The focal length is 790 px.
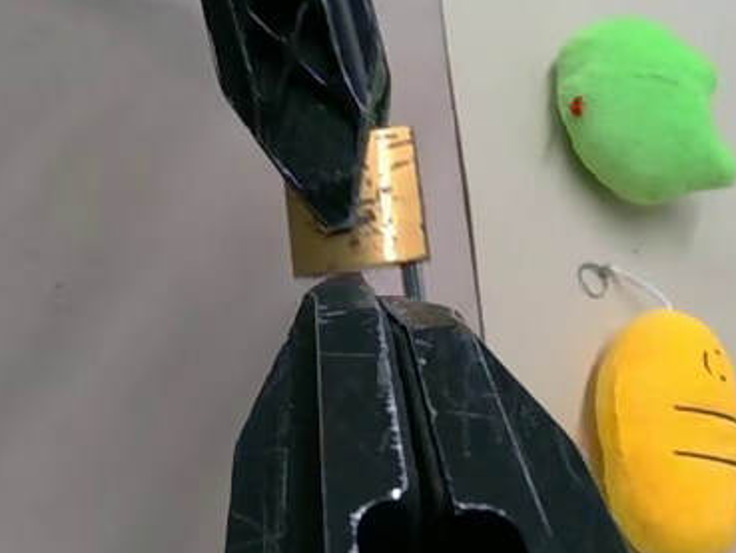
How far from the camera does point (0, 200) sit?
241 millimetres

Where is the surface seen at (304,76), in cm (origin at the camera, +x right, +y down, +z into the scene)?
(-1.0, -3.1, 12.4)

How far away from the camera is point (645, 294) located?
0.367m

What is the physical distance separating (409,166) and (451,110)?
0.751ft

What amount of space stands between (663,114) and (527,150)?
0.059 meters

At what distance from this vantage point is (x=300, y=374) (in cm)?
7.4

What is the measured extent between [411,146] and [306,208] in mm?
21

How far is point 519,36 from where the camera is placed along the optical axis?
1.275 feet

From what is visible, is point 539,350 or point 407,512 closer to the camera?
point 407,512

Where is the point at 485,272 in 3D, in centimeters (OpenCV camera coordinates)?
(4.8, -0.2, 32.8)

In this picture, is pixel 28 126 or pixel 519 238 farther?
pixel 519 238

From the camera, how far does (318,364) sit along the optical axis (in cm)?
7.3

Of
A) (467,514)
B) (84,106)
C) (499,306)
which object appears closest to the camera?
(467,514)

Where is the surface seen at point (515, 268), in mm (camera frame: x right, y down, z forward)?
(62, -3, 336)

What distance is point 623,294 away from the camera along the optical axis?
1.182ft

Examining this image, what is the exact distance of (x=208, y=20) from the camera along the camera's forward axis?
0.417ft

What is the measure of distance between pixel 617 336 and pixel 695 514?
75mm

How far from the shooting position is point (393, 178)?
5.14 inches

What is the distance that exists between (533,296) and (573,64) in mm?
114

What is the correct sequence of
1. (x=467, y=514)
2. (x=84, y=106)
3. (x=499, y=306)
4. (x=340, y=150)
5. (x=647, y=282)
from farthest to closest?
(x=647, y=282) > (x=499, y=306) > (x=84, y=106) > (x=340, y=150) > (x=467, y=514)

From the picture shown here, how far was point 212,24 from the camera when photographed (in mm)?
126

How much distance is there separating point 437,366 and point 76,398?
188 millimetres

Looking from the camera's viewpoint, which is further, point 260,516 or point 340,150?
point 340,150
